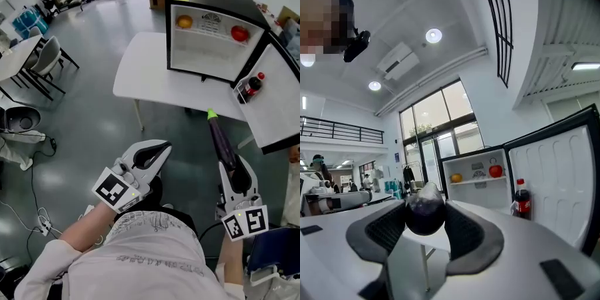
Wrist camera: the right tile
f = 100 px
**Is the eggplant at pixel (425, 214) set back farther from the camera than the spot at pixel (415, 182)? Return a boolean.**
False

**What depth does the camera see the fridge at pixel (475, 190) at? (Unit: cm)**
75.6 cm

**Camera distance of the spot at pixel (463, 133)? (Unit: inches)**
145.6 in

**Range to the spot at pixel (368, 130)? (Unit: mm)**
3613 mm

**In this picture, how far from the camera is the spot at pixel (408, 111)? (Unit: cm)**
446.4 cm

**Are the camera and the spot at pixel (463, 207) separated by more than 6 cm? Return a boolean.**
True

